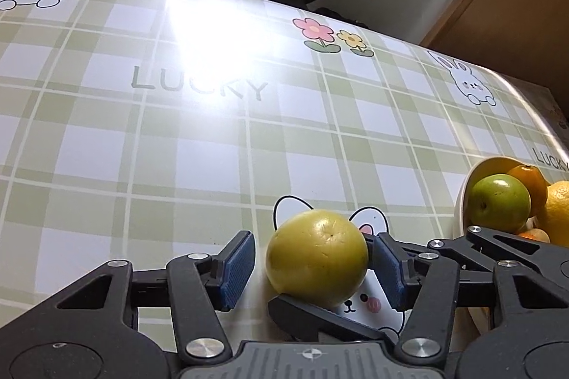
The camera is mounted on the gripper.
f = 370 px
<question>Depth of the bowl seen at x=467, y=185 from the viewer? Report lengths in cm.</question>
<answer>23.2</answer>
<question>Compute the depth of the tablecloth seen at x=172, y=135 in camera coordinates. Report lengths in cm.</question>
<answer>19.2</answer>
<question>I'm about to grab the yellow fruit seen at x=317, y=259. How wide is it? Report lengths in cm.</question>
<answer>4.3</answer>
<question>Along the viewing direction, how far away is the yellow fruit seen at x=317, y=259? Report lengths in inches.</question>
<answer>5.5</answer>
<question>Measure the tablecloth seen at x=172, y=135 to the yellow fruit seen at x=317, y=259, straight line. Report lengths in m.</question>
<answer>0.107</answer>
